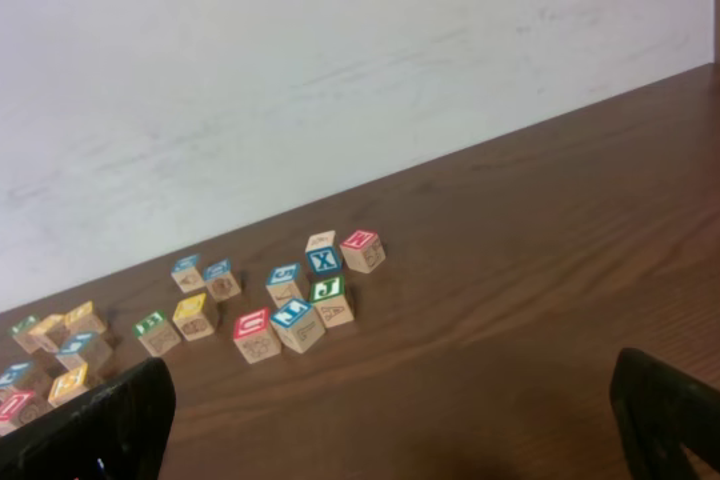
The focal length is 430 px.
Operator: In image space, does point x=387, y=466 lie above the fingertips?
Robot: No
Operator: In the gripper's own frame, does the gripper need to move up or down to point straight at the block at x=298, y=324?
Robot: Down
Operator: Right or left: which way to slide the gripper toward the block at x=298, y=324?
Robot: Left
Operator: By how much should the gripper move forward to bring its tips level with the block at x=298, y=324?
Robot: 22.0 cm
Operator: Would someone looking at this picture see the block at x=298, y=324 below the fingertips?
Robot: No
